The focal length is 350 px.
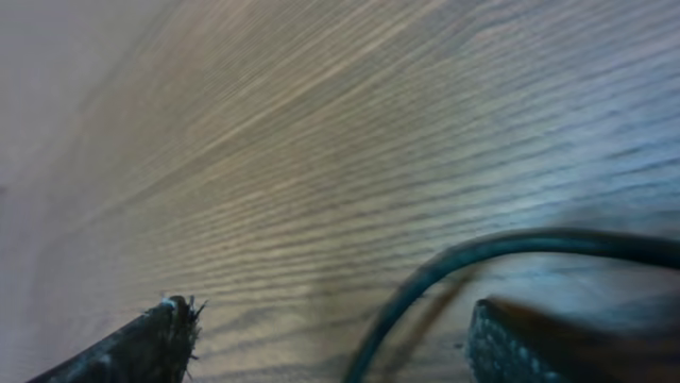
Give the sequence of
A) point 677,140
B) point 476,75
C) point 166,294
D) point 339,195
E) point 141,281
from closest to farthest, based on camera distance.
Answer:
point 677,140 < point 476,75 < point 339,195 < point 166,294 < point 141,281

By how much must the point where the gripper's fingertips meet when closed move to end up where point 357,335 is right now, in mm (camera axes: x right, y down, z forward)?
(7, 17, 27)

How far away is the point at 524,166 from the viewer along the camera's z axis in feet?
0.32

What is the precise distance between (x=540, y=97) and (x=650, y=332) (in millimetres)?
63

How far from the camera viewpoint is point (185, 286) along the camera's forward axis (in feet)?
0.66

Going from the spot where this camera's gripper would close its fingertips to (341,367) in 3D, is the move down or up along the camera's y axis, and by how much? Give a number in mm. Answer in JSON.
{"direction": "down", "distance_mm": 29}

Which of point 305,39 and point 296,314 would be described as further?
point 305,39

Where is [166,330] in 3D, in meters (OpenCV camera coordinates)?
(-0.038, 0.032, 0.077)

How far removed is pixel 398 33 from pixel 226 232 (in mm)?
128

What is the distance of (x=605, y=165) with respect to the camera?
86 mm

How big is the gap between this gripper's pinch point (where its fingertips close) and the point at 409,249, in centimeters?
3.5

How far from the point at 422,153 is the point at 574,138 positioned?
4.4 cm

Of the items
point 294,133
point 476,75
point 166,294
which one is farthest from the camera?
point 166,294

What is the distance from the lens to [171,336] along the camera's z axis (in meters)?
0.08

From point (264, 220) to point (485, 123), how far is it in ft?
0.35

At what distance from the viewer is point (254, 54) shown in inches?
7.81

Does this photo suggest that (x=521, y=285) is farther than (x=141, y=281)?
No

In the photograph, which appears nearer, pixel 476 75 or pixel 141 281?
pixel 476 75

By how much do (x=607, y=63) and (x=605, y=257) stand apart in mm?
50

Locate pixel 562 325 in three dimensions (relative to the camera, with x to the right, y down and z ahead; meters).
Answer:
(0.056, 0.034, 0.085)

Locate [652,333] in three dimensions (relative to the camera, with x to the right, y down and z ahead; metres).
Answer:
(0.069, 0.031, 0.075)

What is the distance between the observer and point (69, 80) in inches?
15.13

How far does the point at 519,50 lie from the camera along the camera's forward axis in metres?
0.10

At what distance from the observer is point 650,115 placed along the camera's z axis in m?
0.08

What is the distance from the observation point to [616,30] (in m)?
0.09

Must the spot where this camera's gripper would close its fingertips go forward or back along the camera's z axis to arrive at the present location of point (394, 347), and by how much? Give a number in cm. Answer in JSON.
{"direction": "forward", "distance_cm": 1.7}

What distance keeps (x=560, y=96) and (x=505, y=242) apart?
4.3cm
